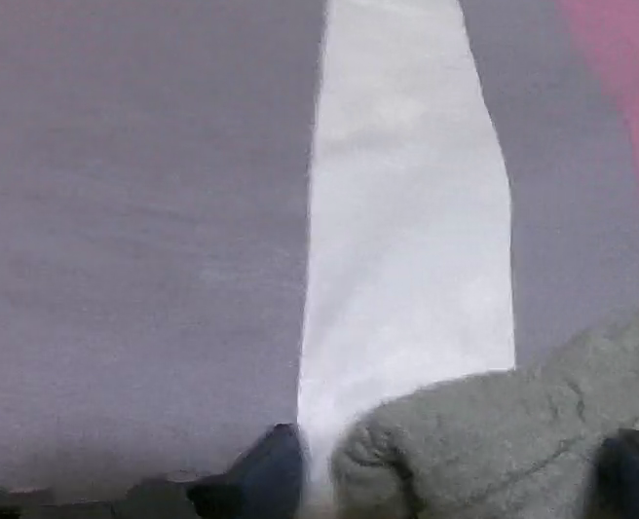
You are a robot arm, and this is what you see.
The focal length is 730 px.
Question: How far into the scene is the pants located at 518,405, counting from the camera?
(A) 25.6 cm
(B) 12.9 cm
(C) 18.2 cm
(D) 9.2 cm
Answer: (B)

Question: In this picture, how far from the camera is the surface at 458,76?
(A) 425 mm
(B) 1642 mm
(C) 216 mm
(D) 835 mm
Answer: (C)

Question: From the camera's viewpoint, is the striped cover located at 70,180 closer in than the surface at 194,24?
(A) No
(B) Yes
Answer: (B)

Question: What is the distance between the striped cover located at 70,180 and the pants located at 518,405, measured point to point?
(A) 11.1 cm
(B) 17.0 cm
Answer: (A)

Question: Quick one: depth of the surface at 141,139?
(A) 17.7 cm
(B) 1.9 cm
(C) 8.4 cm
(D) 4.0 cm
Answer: (A)

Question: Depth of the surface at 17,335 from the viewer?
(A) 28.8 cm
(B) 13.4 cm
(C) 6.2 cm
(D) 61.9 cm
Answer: (B)

